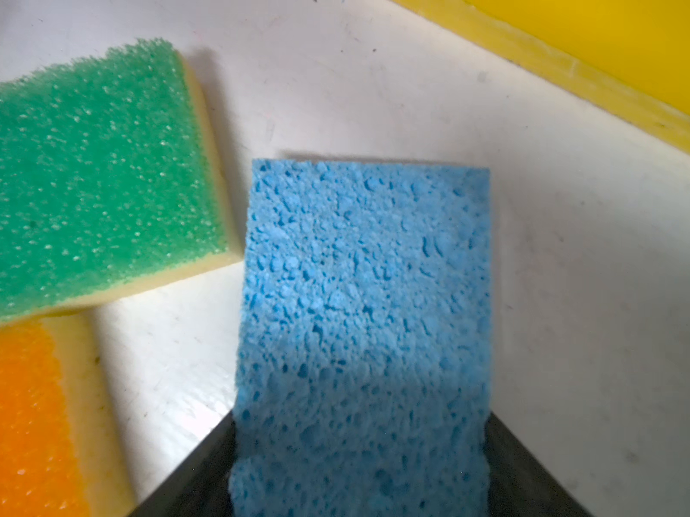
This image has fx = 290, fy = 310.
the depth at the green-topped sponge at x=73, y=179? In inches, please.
Depth: 3.6 in.

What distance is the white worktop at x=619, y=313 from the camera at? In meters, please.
It's 0.096 m away.

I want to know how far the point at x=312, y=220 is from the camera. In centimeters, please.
It's about 8.8 cm away.

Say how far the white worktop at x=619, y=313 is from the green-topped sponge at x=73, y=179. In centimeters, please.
They're about 18.2 cm apart.

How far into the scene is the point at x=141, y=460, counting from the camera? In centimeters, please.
The camera is 10.2 cm from the point at x=141, y=460.

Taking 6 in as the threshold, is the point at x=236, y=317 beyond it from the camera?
Nope

